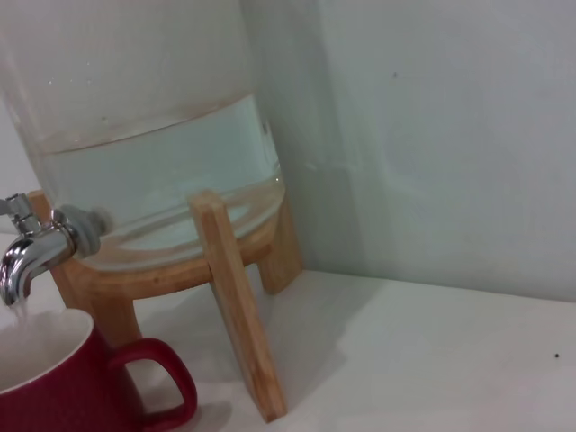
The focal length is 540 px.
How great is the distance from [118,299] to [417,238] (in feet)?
0.745

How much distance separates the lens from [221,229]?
0.279 metres

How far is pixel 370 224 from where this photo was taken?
44.5 cm

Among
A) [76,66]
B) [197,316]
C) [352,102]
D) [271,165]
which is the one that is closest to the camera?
[76,66]

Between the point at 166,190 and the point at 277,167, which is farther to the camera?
the point at 277,167

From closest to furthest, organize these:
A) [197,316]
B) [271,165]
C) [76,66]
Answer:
[76,66] → [271,165] → [197,316]

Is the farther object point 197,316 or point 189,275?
point 197,316

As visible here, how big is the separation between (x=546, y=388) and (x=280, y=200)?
0.192 m

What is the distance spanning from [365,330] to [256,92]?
187 millimetres

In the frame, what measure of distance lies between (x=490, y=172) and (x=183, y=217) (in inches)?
8.13

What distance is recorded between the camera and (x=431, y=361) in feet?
1.155

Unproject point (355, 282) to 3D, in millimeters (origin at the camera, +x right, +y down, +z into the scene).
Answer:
(52, 54, 466)

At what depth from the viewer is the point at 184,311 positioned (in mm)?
488

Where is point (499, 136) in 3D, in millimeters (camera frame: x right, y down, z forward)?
(133, -54, 357)

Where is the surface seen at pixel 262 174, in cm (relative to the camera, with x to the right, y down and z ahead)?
(-2.0, -2.8, 34.1)

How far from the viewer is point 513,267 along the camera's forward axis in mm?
393

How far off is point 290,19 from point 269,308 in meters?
0.229

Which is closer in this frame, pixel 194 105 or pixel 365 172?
pixel 194 105

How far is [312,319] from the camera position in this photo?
0.428 m

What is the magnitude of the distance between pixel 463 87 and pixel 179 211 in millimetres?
198

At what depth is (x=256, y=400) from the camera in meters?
0.332

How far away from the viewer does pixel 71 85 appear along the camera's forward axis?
11.50 inches

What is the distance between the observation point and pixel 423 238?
1.389 ft
